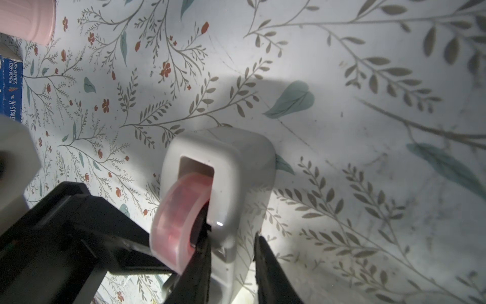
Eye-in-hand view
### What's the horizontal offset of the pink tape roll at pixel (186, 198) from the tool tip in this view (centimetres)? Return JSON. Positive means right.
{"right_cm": -2.5}

